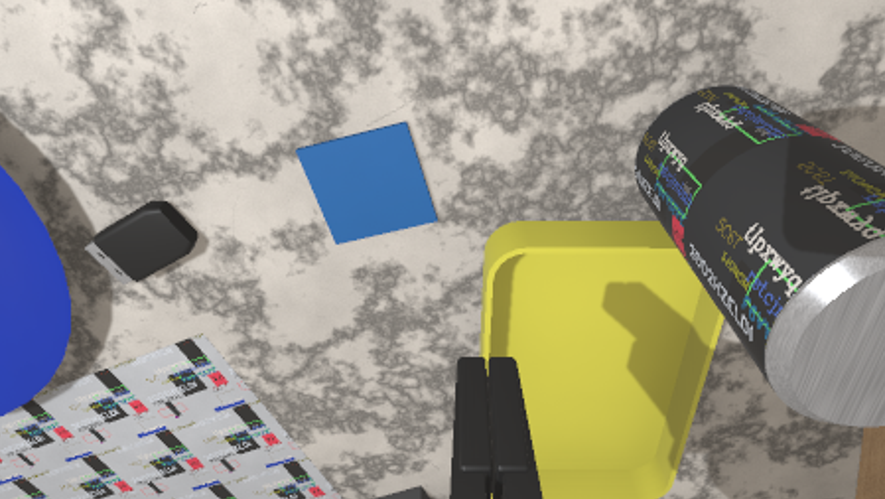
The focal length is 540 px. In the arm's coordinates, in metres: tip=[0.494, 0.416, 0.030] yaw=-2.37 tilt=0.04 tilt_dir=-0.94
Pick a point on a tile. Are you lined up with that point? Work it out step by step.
Tile: pixel (369, 182)
Where the gripper would land: (470, 175)
Offset right in the image ~ -0.046 m
Offset up in the image ~ -0.003 m
Image right, in the arm's axes = (cos(yaw), sin(yaw)) = (cos(-2.37), sin(-2.37)) = (-0.717, -0.697)
Image up, in the arm's axes = (-sin(yaw), cos(yaw)) = (0.697, -0.717)
Move = offset right * image right + offset up * image up = -0.046 * (-0.717, -0.697) + (-0.003) * (0.697, -0.717) = (0.031, 0.034) m
Target = tip + move = (0.494, 0.416) + (0.031, 0.034) = (0.525, 0.450) m
Distance to move = sqrt(0.031**2 + 0.034**2) = 0.046 m
Lined up (within 0.02 m)? 0.046 >= 0.02, so no
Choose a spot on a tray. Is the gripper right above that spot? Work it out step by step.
Tray: pixel (600, 352)
Where the gripper would land: (470, 175)
Offset right in the image ~ 0.074 m
Offset up in the image ~ -0.105 m
Image right, in the arm's axes = (cos(yaw), sin(yaw)) = (cos(-2.37), sin(-2.37)) = (-0.717, -0.697)
Image up, in the arm's axes = (-sin(yaw), cos(yaw)) = (0.697, -0.717)
Move = offset right * image right + offset up * image up = 0.074 * (-0.717, -0.697) + (-0.105) * (0.697, -0.717) = (-0.126, 0.024) m
Target = tip + move = (0.494, 0.416) + (-0.126, 0.024) = (0.368, 0.440) m
Distance to move = sqrt((-0.126)**2 + 0.024**2) = 0.128 m
Lined up (within 0.02 m)? 0.128 >= 0.02, so no
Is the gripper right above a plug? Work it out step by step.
Plug: pixel (144, 241)
Where the gripper would land: (470, 175)
Offset right in the image ~ -0.150 m
Offset up in the image ~ -0.030 m
Image right, in the arm's axes = (cos(yaw), sin(yaw)) = (cos(-2.37), sin(-2.37)) = (-0.717, -0.697)
Image up, in the arm's axes = (-sin(yaw), cos(yaw)) = (0.697, -0.717)
Move = offset right * image right + offset up * image up = -0.150 * (-0.717, -0.697) + (-0.030) * (0.697, -0.717) = (0.087, 0.126) m
Target = tip + move = (0.494, 0.416) + (0.087, 0.126) = (0.581, 0.542) m
Distance to move = sqrt(0.087**2 + 0.126**2) = 0.153 m
Lined up (within 0.02 m)? 0.153 >= 0.02, so no
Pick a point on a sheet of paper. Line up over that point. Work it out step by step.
Sheet of paper: pixel (174, 498)
Where the gripper would land: (470, 175)
Offset right in the image ~ -0.188 m
Offset up in the image ~ -0.236 m
Image right, in the arm's axes = (cos(yaw), sin(yaw)) = (cos(-2.37), sin(-2.37)) = (-0.717, -0.697)
Image up, in the arm's axes = (-sin(yaw), cos(yaw)) = (0.697, -0.717)
Move = offset right * image right + offset up * image up = -0.188 * (-0.717, -0.697) + (-0.236) * (0.697, -0.717) = (-0.030, 0.300) m
Target = tip + move = (0.494, 0.416) + (-0.030, 0.300) = (0.464, 0.716) m
Distance to move = sqrt((-0.030)**2 + 0.300**2) = 0.301 m
Lined up already (within 0.02 m)? 0.301 >= 0.02, so no
